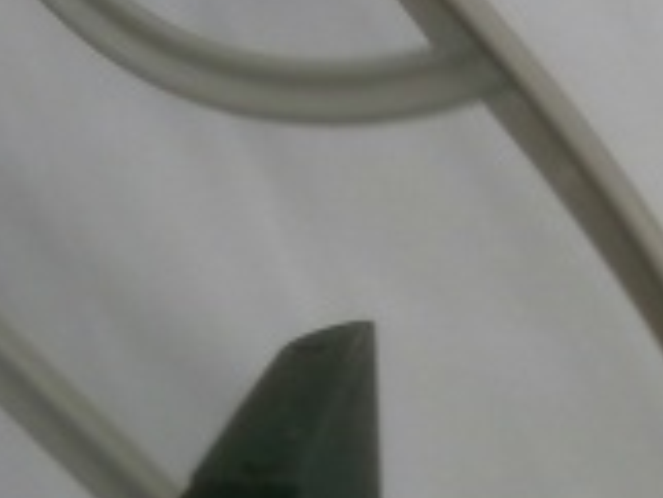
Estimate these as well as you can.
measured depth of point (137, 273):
24 cm
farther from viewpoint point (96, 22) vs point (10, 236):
point (96, 22)
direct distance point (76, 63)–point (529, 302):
14 cm
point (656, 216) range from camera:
28 cm
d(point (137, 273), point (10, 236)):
3 cm
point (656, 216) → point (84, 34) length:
18 cm
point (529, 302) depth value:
25 cm
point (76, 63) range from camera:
27 cm
